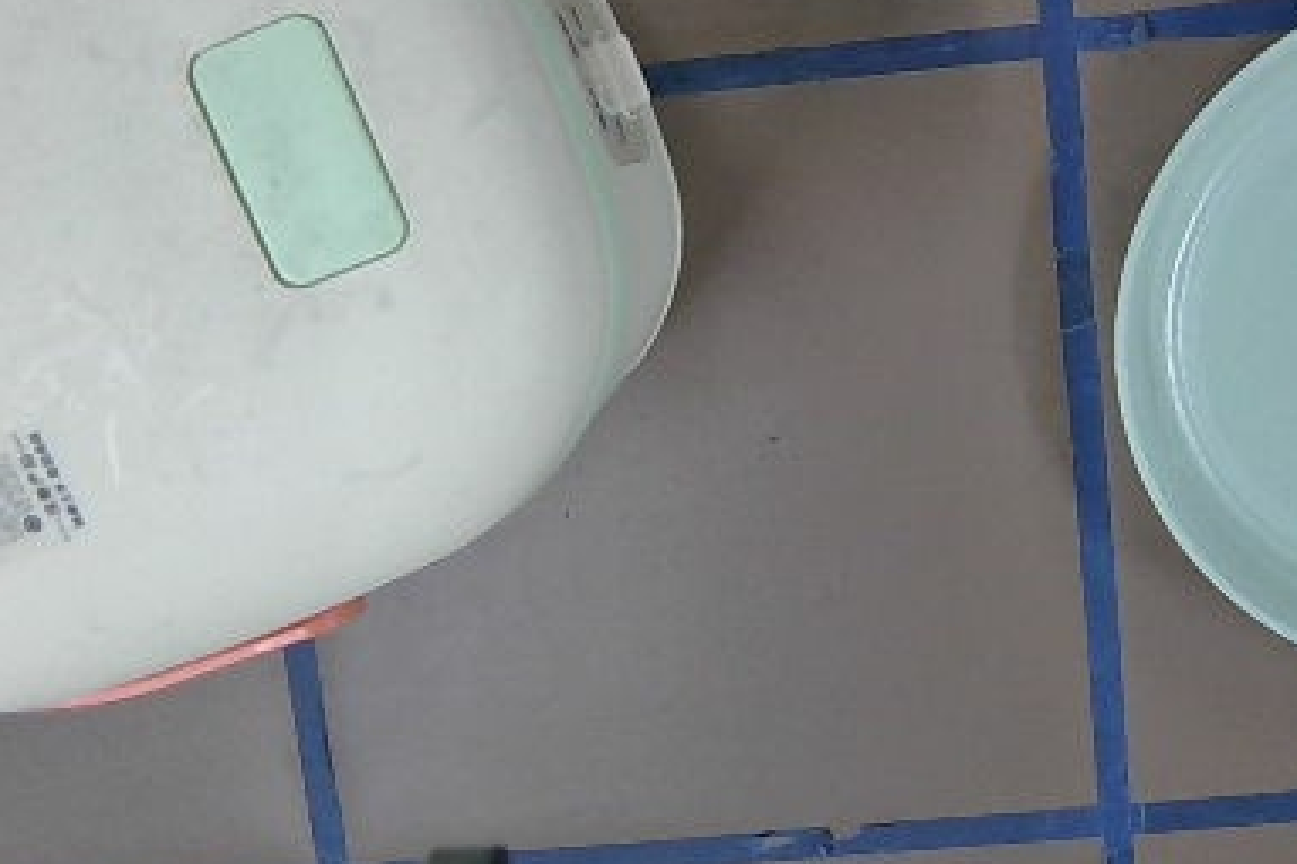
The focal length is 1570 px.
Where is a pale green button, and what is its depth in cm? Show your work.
Pixel: (272, 89)
Endpoints: (247, 31), (347, 265)
Apparent size = √((347 − 247)² + (265 − 31)²) = 254 px
Real size ≈ 4.4 cm
Depth = focal length × real size ÷ apparent size = 1570 × 4.4 ÷ 254 = 27.2 cm
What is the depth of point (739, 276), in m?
0.466
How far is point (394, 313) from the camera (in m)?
0.282
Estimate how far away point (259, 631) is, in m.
0.311
